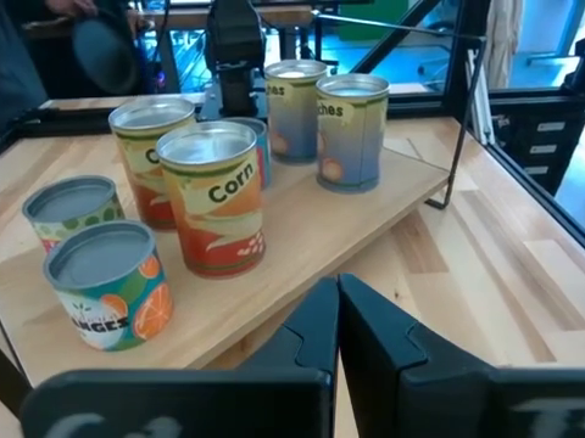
depth of the corn can at 216,194 (m) = 0.258
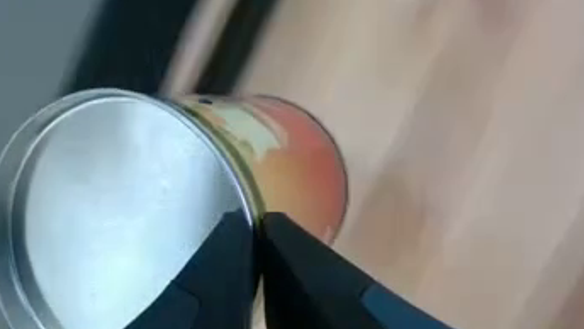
depth of pixel 158,280 (m) = 0.117
